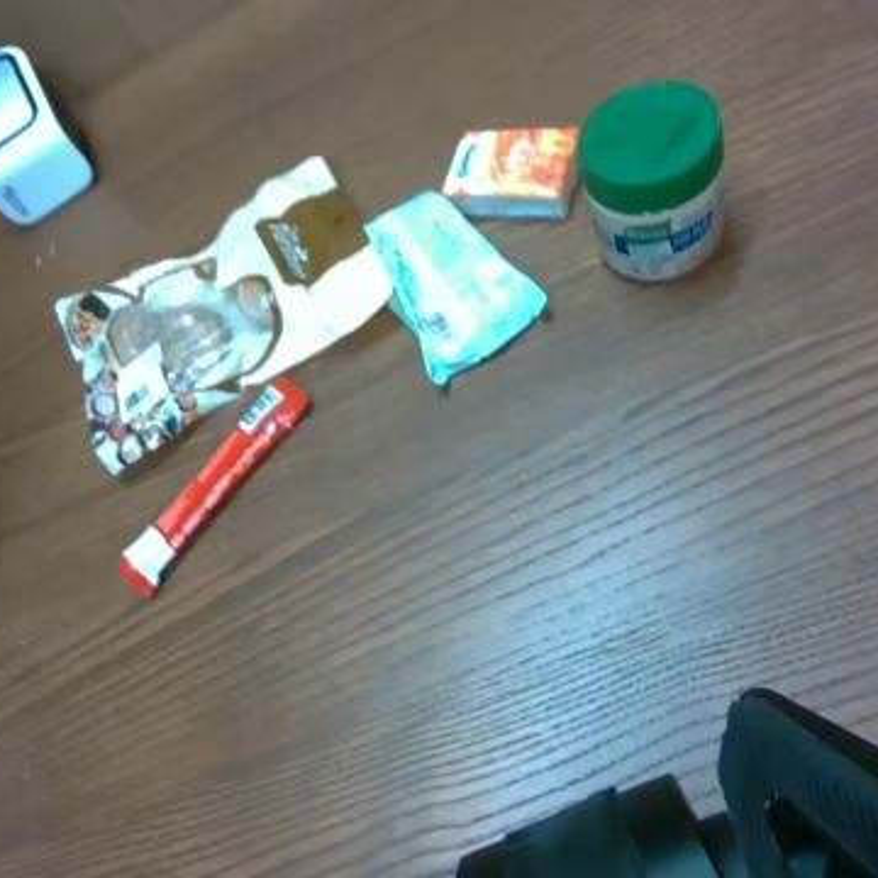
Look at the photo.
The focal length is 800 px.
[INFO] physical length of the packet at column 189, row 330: 22.1 cm
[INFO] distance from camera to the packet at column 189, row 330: 53.4 cm
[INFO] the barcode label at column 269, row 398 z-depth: 50.1 cm
